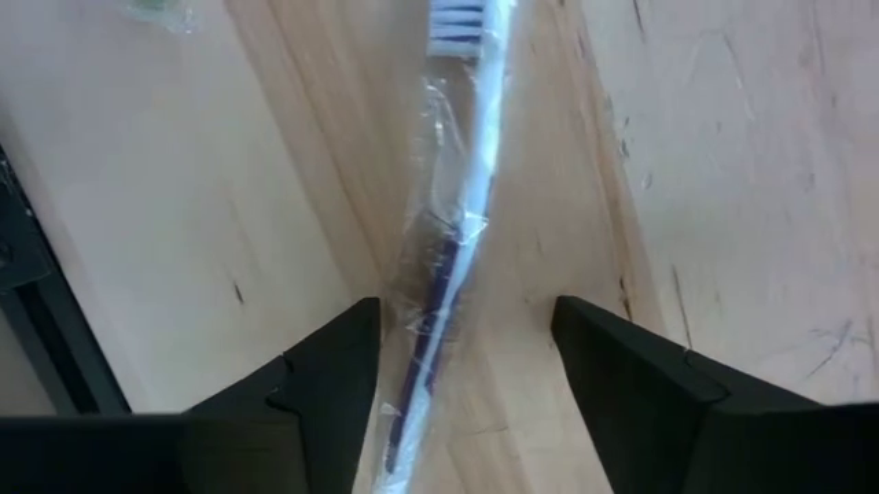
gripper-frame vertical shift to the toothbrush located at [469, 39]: 6 centimeters up
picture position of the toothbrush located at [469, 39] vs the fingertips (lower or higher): higher
